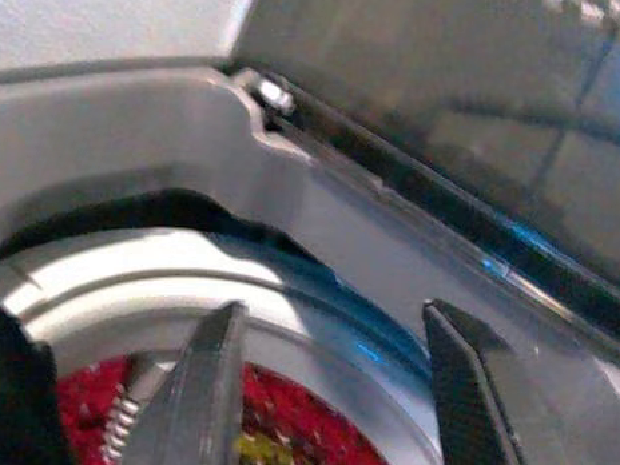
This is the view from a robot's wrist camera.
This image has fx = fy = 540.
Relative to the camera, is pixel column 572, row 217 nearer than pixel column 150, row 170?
Yes
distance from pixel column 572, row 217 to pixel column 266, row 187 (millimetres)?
201
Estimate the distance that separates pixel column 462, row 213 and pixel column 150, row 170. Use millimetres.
211
